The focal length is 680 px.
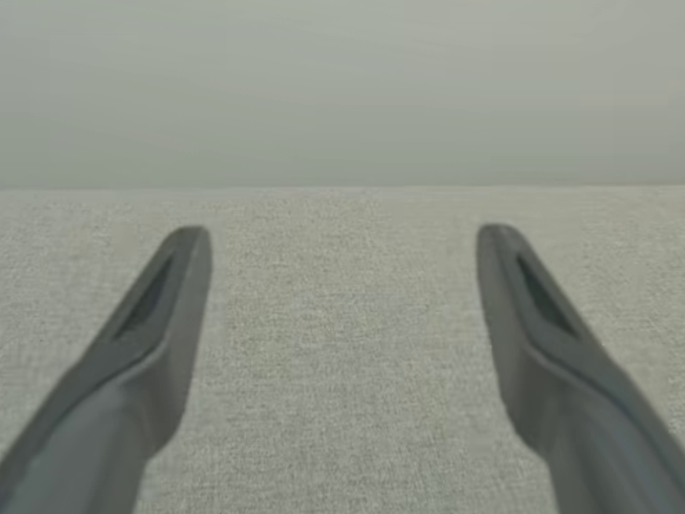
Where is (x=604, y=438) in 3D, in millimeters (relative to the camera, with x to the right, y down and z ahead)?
(27, 19, 72)

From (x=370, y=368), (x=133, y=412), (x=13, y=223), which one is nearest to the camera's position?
(x=133, y=412)

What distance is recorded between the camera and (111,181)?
26.39 inches

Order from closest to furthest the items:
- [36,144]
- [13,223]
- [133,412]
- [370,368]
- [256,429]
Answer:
[133,412], [256,429], [370,368], [13,223], [36,144]

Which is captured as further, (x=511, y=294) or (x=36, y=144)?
(x=36, y=144)

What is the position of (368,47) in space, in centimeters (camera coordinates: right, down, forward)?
(2.3, -19.1, 60.2)

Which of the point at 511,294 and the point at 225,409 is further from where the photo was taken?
the point at 225,409

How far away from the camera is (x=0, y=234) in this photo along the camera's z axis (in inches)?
14.43

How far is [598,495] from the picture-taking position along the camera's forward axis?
2.74 inches

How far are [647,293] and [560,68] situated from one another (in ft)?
1.07

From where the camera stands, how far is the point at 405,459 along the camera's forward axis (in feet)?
0.88

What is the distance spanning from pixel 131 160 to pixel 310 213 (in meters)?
0.32

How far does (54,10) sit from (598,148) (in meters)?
0.54

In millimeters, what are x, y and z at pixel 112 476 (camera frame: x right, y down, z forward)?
(-24, 23, 70)

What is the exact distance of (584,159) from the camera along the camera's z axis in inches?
27.13

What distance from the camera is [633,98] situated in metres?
0.65

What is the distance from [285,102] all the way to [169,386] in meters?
0.57

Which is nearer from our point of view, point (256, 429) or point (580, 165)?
point (256, 429)

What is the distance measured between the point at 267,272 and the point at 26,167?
0.42 meters

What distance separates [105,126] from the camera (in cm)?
63.3

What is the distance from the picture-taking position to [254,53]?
0.60 m

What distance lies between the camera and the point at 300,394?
0.29 m
